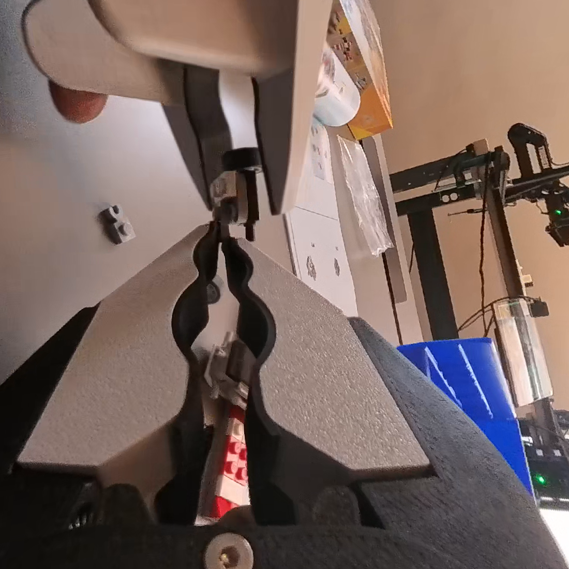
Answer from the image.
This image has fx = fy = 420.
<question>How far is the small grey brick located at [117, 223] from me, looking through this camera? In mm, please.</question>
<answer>147 mm</answer>
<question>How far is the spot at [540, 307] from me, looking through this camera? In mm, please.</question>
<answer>1495 mm</answer>
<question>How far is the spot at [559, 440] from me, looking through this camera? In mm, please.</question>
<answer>1485 mm</answer>
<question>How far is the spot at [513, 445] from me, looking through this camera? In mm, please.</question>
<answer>577 mm</answer>
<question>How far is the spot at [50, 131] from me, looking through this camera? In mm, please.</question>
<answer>131 mm</answer>
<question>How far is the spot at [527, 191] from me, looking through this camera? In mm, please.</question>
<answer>1698 mm</answer>
